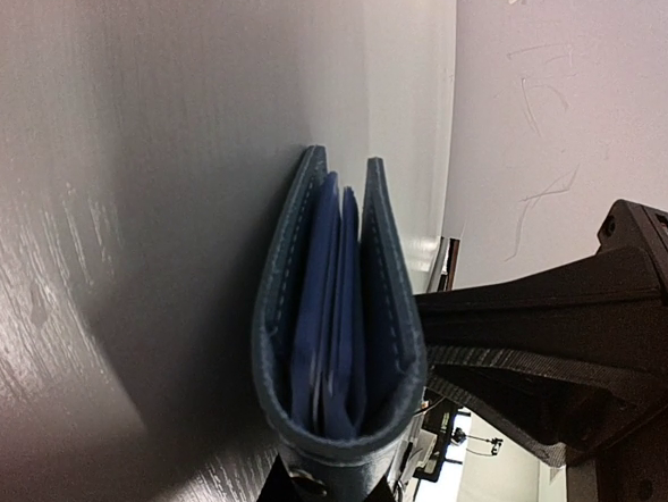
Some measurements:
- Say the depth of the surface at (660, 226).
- 3.9 inches
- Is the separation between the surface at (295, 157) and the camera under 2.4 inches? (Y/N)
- N
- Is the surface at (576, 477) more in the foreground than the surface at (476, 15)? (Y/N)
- Y
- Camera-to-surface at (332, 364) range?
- 2.2 inches
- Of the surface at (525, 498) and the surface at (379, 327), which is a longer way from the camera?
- The surface at (525, 498)
